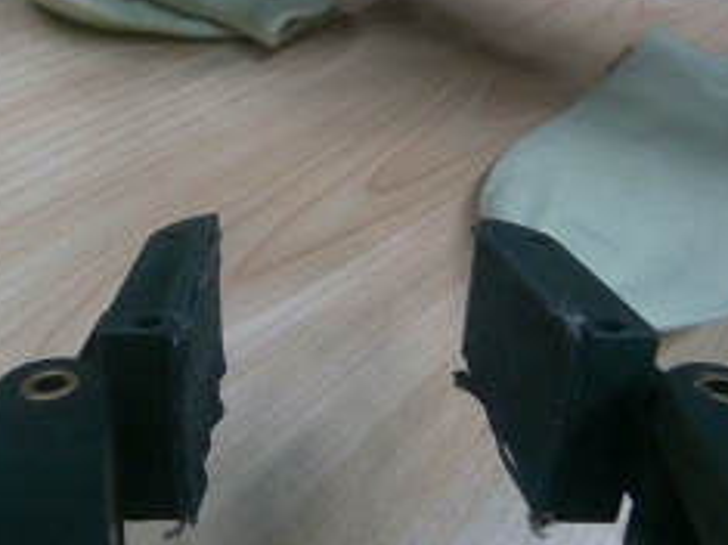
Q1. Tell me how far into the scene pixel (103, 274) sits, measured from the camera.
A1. Around 14.5 cm.

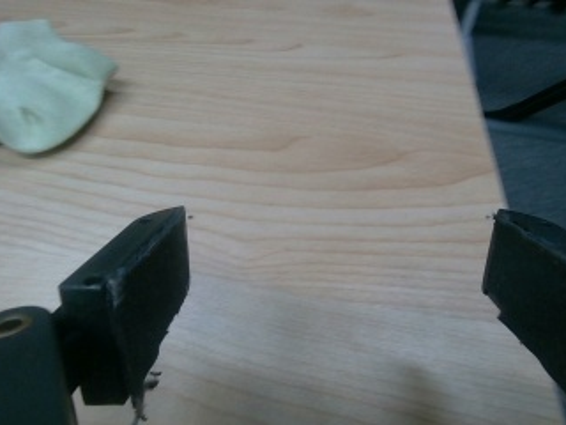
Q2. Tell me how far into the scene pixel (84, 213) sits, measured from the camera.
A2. Around 15.7 cm.

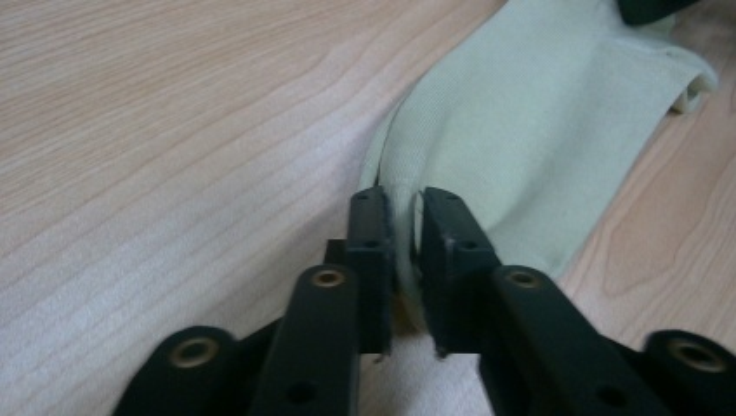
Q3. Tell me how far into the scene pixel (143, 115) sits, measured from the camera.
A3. Around 12.0 cm.

